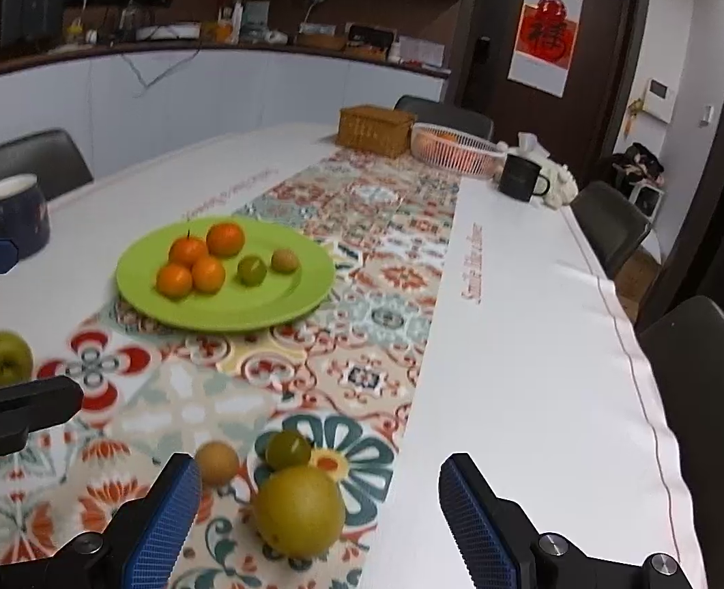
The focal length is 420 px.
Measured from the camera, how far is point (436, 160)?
1.00 metres

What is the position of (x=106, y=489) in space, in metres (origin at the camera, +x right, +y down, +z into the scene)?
(-0.153, 0.115, 0.200)

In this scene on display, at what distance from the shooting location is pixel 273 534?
7.02 inches

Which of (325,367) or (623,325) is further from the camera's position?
(623,325)

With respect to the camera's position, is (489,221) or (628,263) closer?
(489,221)

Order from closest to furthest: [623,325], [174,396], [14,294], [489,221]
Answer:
[174,396]
[14,294]
[623,325]
[489,221]

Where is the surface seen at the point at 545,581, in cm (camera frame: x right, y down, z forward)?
(3.9, 5.6, 6.5)

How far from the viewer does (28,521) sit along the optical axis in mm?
162

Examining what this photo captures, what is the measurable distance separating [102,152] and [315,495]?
135.7 centimetres

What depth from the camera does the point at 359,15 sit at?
1.96 m

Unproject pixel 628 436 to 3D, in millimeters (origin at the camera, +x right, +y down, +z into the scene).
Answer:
(263, 127, 332)

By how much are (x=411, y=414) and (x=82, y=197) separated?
0.59 meters

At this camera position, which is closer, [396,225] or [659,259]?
[396,225]

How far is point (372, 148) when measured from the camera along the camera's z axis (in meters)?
0.99

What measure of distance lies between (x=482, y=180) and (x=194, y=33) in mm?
1202

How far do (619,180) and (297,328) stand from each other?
2.19 meters

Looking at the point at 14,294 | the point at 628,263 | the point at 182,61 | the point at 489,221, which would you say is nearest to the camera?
the point at 14,294

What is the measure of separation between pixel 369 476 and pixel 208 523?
0.349ft

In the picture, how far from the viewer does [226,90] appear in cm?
166.9

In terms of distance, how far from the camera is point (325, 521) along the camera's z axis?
18.2cm

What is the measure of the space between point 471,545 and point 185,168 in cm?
77.5

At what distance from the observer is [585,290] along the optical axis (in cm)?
58.8

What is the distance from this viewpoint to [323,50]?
1.90 m
